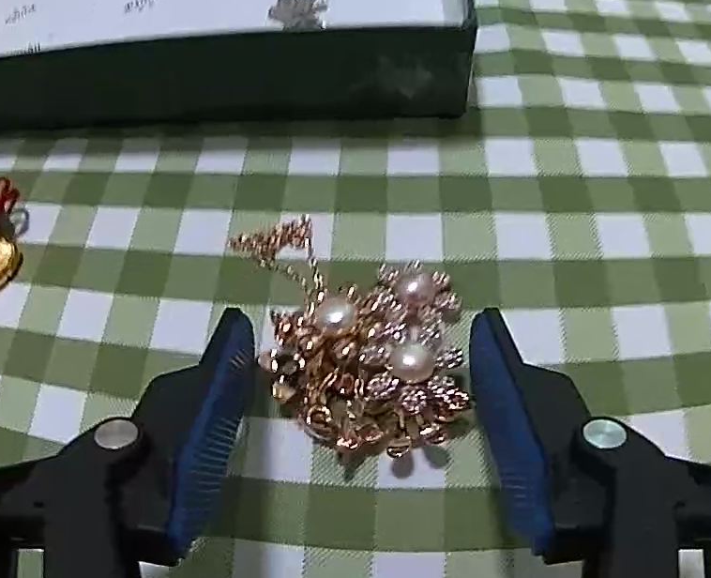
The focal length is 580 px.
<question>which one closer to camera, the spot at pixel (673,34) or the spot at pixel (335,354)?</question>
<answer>The spot at pixel (335,354).</answer>
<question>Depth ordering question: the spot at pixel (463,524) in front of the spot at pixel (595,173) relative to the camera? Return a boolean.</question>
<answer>True</answer>
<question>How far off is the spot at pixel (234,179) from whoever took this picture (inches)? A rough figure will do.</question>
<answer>6 inches.</answer>
